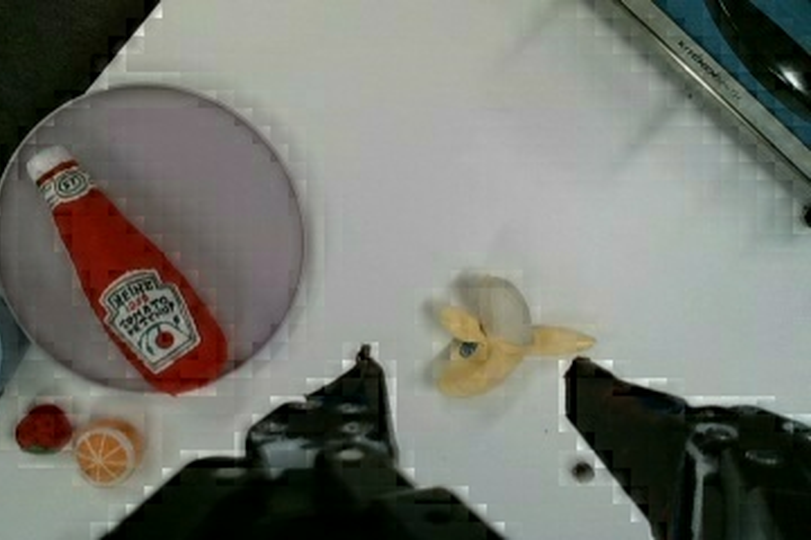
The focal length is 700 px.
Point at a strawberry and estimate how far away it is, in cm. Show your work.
Pixel: (46, 428)
Opposite edges: (28, 410), (55, 449)
Size in pixels = sqrt((55 - 28)^2 + (449 - 410)^2) = 47 px
Real size ≈ 3.8 cm
Depth = focal length * real size / size in pixels = 700 * 3.8 / 47 = 56.6 cm
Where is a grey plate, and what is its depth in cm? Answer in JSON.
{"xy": [239, 178], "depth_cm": 57.2}
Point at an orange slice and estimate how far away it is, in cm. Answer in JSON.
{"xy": [104, 451], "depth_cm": 55.2}
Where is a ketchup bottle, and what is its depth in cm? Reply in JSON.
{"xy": [127, 289], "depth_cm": 51.6}
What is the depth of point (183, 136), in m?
0.571
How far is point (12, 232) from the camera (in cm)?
56.4
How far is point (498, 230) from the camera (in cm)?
57.6
